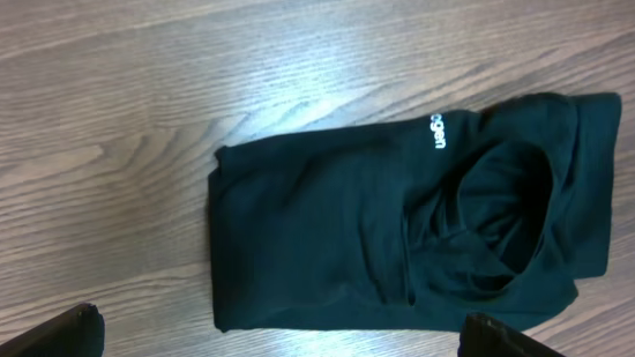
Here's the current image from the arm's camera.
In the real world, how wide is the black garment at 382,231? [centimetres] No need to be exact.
For the black garment at 382,231, the width is 20 cm.
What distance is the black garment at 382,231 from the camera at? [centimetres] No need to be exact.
The distance from the camera to the black garment at 382,231 is 31 cm.
